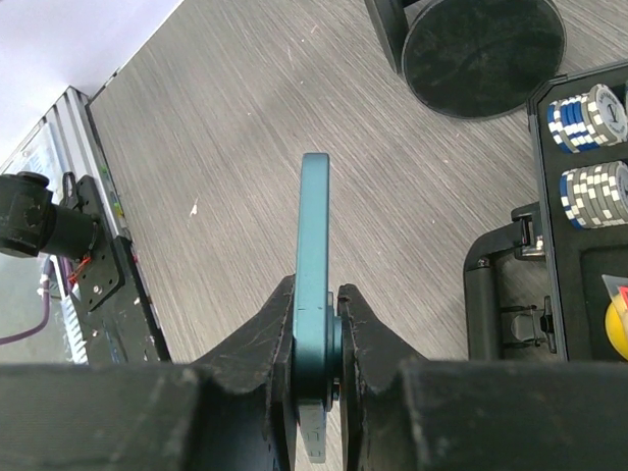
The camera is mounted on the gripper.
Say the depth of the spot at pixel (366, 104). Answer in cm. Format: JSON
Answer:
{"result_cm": 43.3}
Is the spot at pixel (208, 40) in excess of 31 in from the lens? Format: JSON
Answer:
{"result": false}
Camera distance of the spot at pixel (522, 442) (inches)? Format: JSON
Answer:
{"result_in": 1.2}
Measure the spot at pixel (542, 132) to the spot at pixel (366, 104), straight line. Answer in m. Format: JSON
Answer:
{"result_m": 0.186}
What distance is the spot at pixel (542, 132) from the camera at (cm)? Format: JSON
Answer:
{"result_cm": 28.9}
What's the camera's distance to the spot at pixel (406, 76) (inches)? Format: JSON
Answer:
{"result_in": 12.9}
